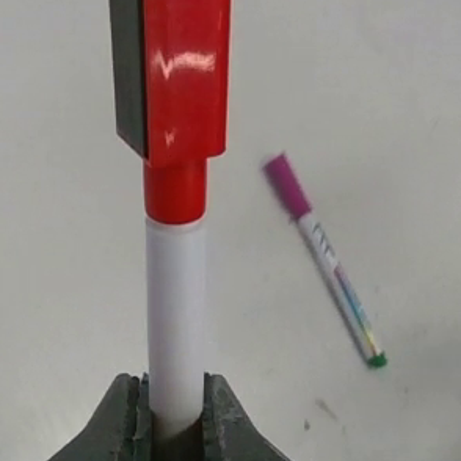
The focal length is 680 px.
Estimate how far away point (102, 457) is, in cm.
9.4
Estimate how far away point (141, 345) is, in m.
0.354
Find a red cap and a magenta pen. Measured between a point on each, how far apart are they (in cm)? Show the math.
Red cap: pixel (173, 66), depth: about 7.9 cm
Magenta pen: pixel (330, 265), depth: about 40.0 cm
Gap across the image: about 8.5 cm
Depth gap = 40.0 - 7.9 = 32.1 cm
Straight-line distance = sqrt(gap across the image^2 + depth gap^2) = sqrt(8.5^2 + 32.1^2) = 33.2 cm
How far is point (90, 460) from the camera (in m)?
0.093
